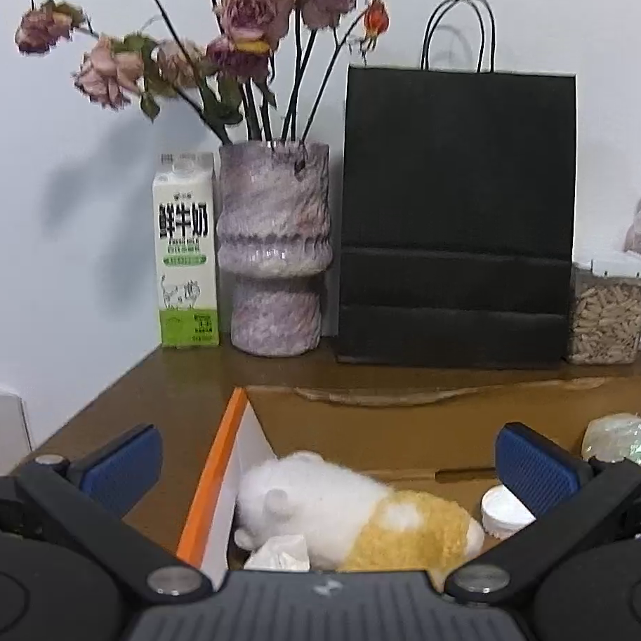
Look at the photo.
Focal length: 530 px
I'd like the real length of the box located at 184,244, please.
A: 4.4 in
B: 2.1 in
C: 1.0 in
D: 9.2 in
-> D
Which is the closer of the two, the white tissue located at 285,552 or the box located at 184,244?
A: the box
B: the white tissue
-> B
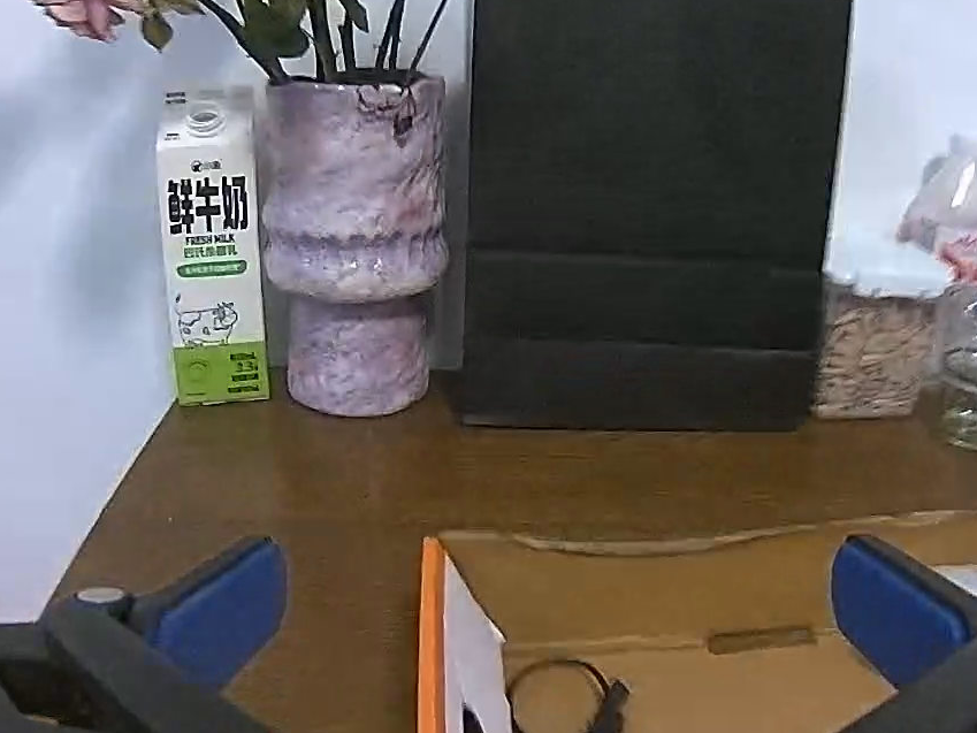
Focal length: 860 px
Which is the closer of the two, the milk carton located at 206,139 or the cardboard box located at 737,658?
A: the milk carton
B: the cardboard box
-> B
